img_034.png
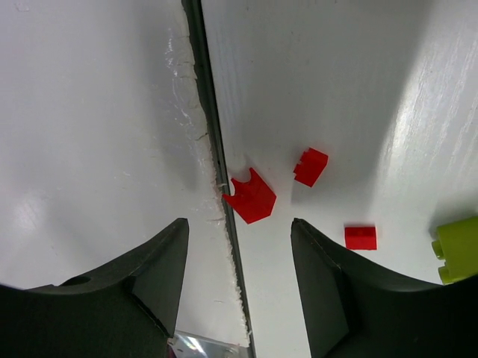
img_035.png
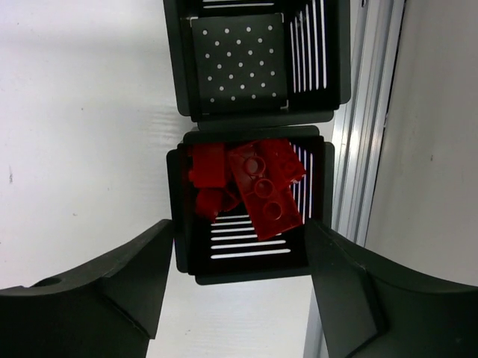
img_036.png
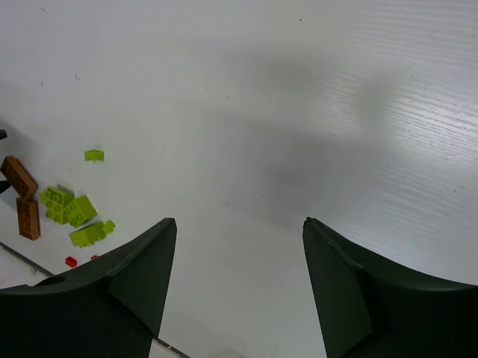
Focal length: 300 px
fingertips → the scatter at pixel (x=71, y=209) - 13.0 in
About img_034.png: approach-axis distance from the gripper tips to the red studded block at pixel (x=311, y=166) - 0.5 in
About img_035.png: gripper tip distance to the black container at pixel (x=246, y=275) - 1.4 in
